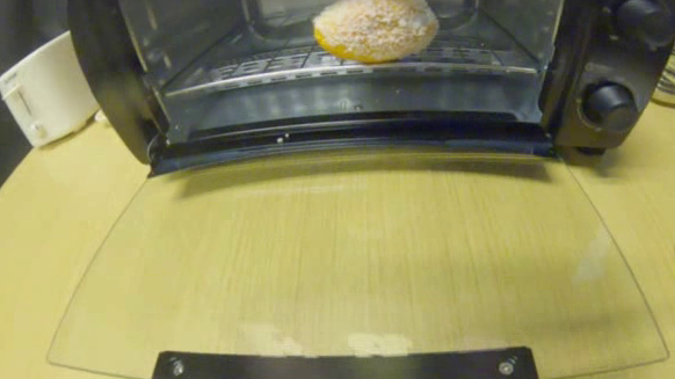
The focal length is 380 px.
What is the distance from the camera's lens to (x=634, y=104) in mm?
174

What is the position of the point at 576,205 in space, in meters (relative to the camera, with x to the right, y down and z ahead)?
(0.153, 0.004, 0.212)

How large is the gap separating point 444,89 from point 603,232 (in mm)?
144

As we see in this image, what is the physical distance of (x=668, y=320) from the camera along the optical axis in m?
0.14

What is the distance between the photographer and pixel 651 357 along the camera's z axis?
122mm

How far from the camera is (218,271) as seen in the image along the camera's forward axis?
0.679ft

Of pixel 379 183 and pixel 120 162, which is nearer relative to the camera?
pixel 379 183

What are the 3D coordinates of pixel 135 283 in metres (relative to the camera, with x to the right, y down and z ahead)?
(-0.131, 0.057, 0.211)

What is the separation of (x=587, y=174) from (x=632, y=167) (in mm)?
52

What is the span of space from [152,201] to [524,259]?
0.26 metres

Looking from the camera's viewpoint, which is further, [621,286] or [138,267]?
[138,267]

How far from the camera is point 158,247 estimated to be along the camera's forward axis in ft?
0.76

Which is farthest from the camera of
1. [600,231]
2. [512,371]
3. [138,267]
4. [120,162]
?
[120,162]

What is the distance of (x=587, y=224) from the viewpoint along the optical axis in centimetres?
19.9

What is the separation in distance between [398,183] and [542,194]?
9.5cm

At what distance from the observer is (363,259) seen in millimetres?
201

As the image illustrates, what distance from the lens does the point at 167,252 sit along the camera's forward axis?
0.743 ft

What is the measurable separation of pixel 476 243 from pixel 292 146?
0.13 metres

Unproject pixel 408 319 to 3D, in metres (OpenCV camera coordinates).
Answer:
(0.033, 0.070, 0.168)

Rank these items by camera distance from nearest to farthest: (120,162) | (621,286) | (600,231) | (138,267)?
(621,286)
(600,231)
(138,267)
(120,162)

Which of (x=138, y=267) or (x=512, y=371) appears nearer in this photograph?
(x=512, y=371)

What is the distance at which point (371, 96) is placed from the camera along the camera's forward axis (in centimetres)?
24.3

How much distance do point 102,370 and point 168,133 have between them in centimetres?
17.7
